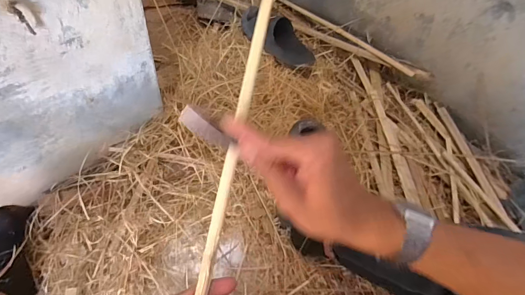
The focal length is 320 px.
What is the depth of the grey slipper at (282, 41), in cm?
100.7
